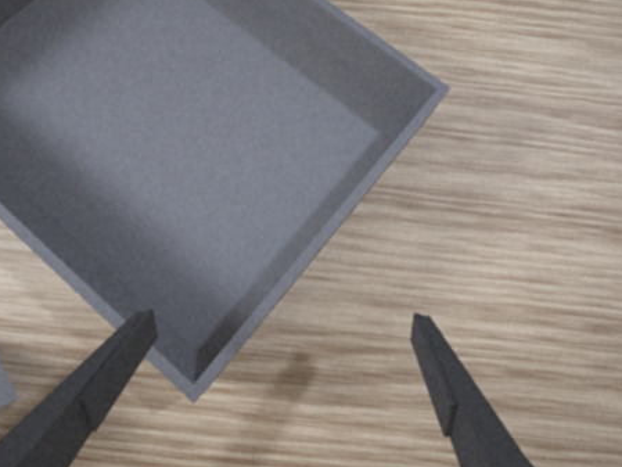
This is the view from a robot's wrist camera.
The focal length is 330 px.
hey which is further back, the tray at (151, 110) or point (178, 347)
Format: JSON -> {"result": "tray at (151, 110)"}
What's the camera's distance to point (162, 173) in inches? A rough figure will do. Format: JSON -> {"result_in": 8}
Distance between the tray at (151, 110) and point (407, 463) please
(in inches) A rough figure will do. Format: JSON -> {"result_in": 10}
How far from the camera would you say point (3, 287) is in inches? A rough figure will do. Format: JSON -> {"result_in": 8}
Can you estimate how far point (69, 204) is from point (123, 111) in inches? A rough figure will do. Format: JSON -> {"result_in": 3}
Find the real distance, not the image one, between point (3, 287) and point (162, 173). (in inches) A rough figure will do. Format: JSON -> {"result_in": 4}
